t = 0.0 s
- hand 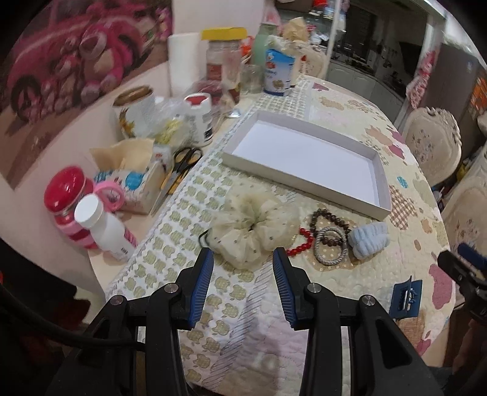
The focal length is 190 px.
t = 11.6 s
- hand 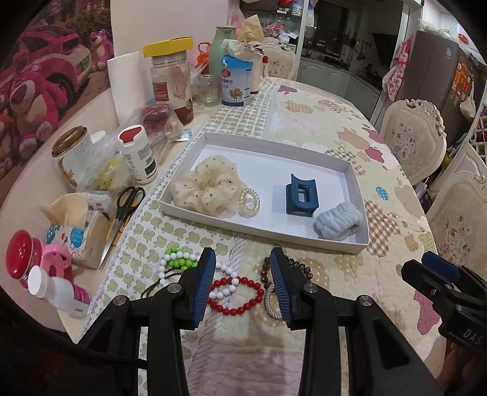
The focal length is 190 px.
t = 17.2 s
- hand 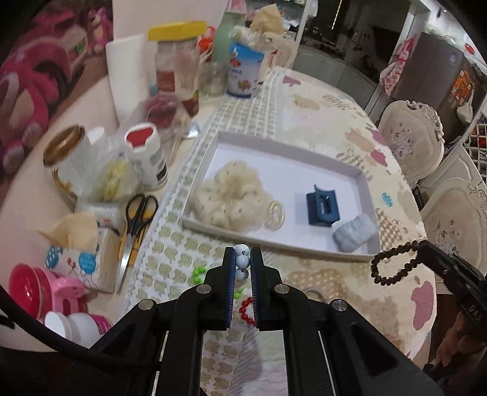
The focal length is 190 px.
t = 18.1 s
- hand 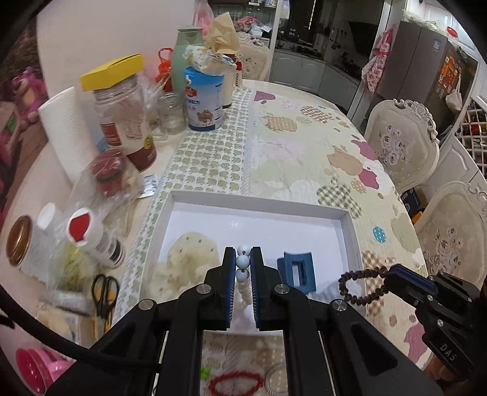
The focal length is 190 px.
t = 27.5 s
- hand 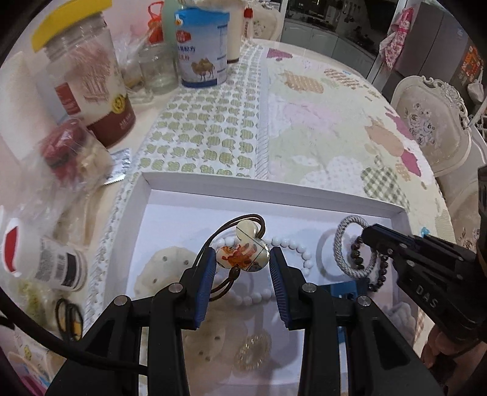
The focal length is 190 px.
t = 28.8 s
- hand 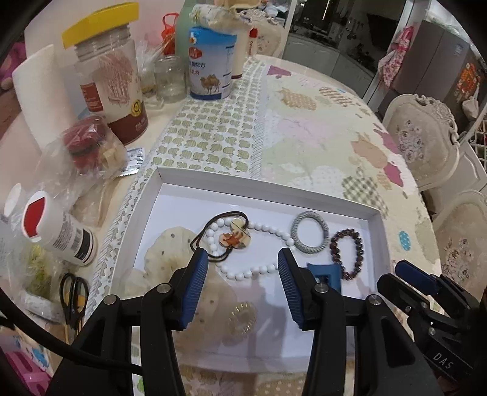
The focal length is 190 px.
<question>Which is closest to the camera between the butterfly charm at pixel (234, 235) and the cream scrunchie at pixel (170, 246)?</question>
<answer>the cream scrunchie</answer>
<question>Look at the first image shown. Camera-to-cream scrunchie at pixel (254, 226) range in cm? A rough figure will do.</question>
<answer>~23 cm</answer>
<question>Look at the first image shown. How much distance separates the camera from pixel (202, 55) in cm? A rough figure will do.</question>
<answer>~39 cm</answer>
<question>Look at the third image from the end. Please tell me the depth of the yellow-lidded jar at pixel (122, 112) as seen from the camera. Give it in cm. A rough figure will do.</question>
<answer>~26 cm</answer>
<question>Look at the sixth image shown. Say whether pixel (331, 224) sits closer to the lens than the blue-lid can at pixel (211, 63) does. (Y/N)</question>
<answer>Y</answer>
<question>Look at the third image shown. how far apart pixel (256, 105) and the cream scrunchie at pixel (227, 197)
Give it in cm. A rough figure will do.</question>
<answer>~36 cm</answer>
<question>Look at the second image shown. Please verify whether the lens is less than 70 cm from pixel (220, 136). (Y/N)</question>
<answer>Y</answer>
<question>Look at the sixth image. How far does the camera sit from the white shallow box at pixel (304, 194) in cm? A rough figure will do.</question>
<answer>~24 cm</answer>
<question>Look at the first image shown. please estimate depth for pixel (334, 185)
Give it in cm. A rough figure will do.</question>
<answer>~33 cm</answer>
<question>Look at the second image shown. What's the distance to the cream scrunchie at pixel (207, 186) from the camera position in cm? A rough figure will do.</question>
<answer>~29 cm</answer>
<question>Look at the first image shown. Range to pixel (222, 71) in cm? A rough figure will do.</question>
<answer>~42 cm</answer>
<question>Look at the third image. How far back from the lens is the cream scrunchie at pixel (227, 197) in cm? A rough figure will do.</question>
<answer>~27 cm</answer>
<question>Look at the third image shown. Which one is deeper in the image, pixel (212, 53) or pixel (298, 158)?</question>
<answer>pixel (212, 53)</answer>
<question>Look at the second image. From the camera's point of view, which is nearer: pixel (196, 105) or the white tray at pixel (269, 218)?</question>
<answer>the white tray at pixel (269, 218)</answer>
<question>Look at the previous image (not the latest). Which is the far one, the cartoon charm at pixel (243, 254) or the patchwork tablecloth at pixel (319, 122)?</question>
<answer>the patchwork tablecloth</answer>
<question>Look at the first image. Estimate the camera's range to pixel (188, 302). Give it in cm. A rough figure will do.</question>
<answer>~7 cm</answer>
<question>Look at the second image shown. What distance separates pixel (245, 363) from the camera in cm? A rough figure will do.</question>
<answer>~17 cm</answer>
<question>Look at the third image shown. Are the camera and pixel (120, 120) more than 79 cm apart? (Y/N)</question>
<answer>N</answer>
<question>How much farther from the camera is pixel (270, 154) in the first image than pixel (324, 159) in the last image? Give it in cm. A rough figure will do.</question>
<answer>5 cm</answer>
